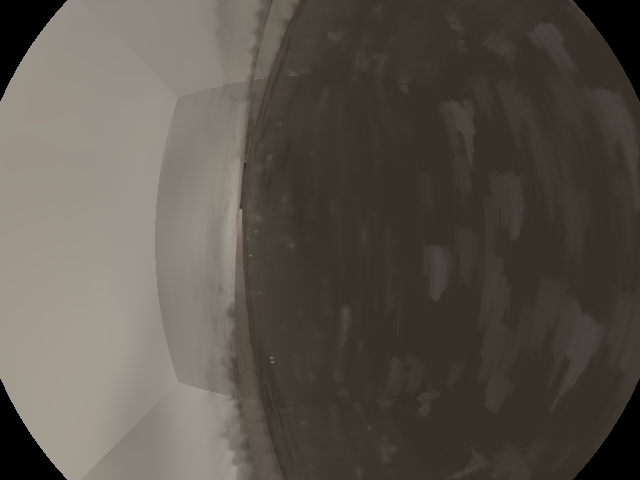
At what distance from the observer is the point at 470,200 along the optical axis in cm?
7.4

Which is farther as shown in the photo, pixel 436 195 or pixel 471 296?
pixel 436 195

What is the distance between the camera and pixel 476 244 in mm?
72

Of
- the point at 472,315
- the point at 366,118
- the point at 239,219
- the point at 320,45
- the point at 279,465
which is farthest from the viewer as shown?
the point at 239,219

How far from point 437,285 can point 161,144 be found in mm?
205

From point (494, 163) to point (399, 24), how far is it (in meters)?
0.143

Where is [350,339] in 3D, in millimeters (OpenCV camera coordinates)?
(26, 85, 164)

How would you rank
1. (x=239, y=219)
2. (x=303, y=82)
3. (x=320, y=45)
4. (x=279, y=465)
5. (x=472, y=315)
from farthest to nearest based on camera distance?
(x=239, y=219), (x=279, y=465), (x=303, y=82), (x=320, y=45), (x=472, y=315)

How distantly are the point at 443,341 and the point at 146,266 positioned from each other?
0.188m

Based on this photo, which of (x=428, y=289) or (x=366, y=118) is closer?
(x=428, y=289)

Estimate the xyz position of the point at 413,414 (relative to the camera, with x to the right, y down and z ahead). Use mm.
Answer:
(57, 106, 87)

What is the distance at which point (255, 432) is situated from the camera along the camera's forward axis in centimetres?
96.5

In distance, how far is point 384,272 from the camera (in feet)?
0.428

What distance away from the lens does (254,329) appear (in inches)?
49.49

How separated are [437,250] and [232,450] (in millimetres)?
605

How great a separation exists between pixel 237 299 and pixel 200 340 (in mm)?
2672

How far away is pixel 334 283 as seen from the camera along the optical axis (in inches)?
7.79

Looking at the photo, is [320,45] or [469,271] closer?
[469,271]

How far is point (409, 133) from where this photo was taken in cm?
10.7

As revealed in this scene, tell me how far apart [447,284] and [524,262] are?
4.0 centimetres

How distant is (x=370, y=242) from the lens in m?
0.147

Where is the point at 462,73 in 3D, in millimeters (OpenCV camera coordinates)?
(72, -84, 64)

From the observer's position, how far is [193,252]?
10.74 inches
